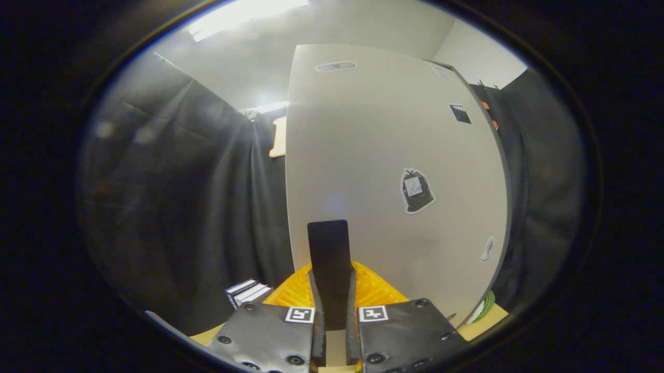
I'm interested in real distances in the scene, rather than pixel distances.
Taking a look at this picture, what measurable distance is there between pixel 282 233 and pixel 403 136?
0.30 m

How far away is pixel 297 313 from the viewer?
0.203ft

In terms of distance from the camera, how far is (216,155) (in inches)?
10.84

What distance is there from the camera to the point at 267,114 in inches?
16.03

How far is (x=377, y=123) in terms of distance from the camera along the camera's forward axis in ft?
0.56

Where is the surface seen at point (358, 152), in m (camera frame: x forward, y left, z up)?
(0.168, -0.022, 0.048)

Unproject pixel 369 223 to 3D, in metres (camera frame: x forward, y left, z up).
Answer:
(0.162, -0.032, -0.034)

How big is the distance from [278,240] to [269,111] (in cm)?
40.3

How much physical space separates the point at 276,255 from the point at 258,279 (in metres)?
0.08

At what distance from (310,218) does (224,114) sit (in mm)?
354

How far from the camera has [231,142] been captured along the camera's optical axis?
318 mm

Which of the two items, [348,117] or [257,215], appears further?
[257,215]

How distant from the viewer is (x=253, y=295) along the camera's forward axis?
0.16 m

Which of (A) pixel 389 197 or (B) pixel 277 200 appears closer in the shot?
(A) pixel 389 197

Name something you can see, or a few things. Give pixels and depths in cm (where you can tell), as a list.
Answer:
- grey cabinet door (373, 155): 16.8 cm
- black handle (329, 254)

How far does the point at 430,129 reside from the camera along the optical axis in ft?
0.55

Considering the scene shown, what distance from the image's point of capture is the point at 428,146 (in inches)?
6.53

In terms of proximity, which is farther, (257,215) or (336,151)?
(257,215)
